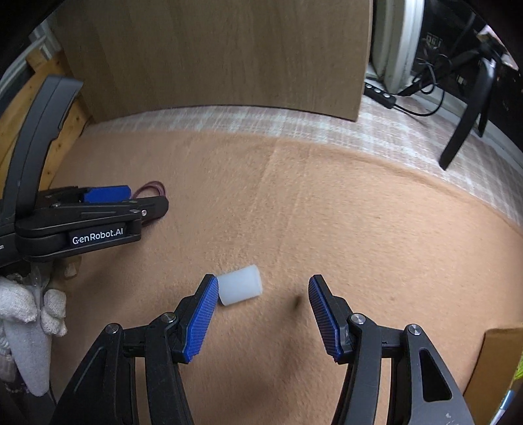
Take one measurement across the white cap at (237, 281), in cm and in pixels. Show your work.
Actual size ≈ 2.1 cm
Opposite edges: (234, 270), (244, 300)
Apparent size = √((244 − 234)² + (300 − 270)²) = 32 px
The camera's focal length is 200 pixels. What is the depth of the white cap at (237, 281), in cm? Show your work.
Distance = focal length × actual size ÷ apparent size = 200 × 2.1 ÷ 32 = 13.1 cm
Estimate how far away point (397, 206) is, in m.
0.134
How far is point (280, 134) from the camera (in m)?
0.178
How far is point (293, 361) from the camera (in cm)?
10.7
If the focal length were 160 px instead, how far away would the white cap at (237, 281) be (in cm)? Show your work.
Distance = focal length × actual size ÷ apparent size = 160 × 2.1 ÷ 32 = 10.5 cm
